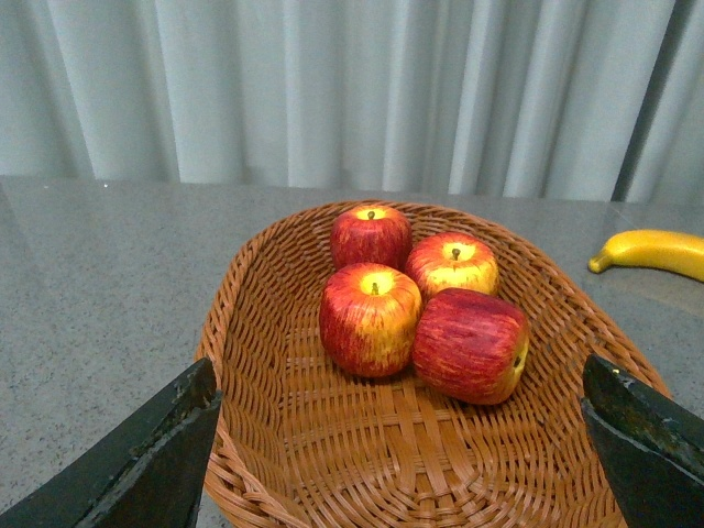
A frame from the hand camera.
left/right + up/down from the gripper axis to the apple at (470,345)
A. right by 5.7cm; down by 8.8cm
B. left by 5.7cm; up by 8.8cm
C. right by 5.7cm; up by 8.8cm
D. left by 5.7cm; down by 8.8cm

A

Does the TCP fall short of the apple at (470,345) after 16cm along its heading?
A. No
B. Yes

A

